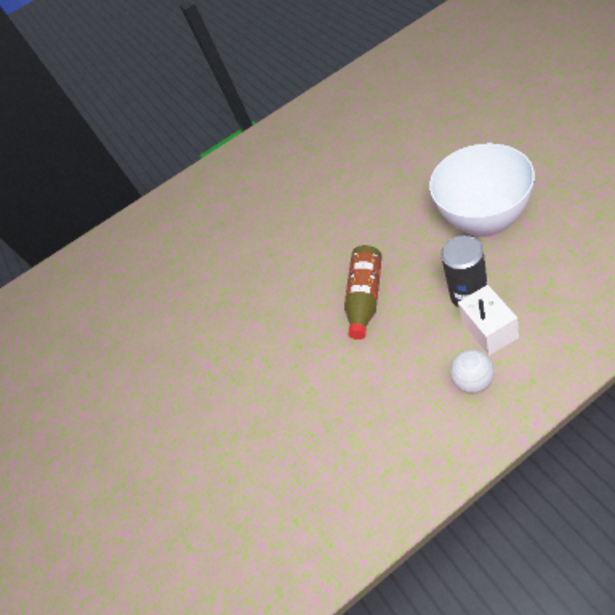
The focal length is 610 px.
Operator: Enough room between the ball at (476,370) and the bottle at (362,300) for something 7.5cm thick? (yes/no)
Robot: yes
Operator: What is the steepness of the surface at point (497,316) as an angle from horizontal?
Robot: about 1°
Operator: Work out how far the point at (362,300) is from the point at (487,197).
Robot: about 33.2cm
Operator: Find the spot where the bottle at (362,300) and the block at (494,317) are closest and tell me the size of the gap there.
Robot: about 14.5cm
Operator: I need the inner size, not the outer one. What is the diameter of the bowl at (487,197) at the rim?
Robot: about 17.5cm
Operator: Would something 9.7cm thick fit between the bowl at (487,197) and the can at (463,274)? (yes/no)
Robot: no
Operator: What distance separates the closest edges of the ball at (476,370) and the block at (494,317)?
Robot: about 1.9cm
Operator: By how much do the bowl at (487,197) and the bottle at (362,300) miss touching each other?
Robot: about 12.7cm
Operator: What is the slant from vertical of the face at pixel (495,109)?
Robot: about 90°
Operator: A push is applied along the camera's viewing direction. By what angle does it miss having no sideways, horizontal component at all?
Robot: about 40°
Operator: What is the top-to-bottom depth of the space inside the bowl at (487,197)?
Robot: about 8.8cm
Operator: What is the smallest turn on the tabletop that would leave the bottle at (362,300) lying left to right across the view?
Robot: about 81°
